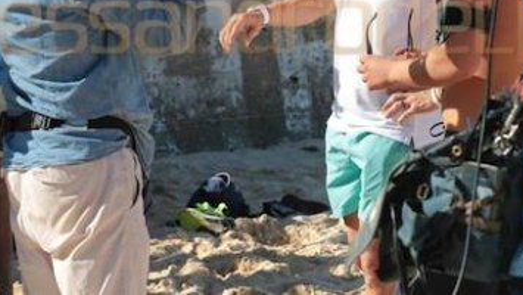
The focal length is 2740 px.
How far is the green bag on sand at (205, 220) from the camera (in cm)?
1250.8
